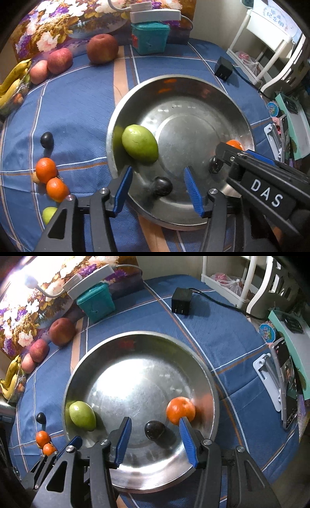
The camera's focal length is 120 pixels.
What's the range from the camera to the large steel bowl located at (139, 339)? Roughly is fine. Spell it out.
Seventeen centimetres.
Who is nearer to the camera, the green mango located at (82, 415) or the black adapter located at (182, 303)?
The green mango.
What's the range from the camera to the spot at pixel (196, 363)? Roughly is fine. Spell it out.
Fourteen centimetres.
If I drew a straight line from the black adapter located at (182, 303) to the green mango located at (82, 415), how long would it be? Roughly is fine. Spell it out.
Twenty-six centimetres.
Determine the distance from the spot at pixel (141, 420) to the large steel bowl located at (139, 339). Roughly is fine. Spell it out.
Twelve centimetres.
